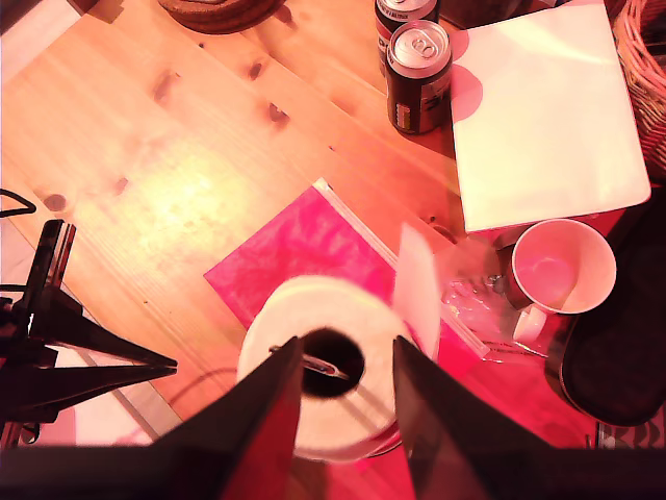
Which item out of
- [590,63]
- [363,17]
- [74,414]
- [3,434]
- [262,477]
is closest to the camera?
[262,477]

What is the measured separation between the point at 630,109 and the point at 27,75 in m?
0.729

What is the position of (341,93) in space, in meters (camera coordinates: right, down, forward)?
(0.002, -0.193, 0.571)

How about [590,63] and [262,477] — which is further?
[590,63]

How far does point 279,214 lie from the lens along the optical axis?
1.751 feet

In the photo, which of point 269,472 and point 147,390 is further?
point 147,390

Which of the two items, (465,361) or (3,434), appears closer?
(3,434)

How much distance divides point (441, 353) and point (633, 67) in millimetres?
307

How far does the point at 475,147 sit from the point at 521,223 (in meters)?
0.092

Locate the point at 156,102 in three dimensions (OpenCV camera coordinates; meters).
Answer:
(-0.234, -0.191, 0.603)

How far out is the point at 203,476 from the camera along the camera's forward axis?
0.063m

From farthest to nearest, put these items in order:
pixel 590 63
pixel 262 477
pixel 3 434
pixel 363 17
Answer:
pixel 363 17 > pixel 590 63 > pixel 3 434 > pixel 262 477

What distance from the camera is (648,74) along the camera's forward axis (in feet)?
1.311

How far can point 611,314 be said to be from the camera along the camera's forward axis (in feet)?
1.340

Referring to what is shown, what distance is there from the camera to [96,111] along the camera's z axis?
2.006 feet

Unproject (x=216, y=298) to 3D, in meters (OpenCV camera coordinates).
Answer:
(-0.134, 0.050, 0.514)

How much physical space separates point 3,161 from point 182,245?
0.283 m

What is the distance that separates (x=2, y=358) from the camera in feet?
0.856

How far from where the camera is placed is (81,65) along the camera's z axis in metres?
0.639

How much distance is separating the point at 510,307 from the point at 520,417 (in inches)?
4.03

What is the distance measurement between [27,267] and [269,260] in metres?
0.291

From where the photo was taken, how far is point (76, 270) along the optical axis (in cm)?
54.6

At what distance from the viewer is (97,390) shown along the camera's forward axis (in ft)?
0.923
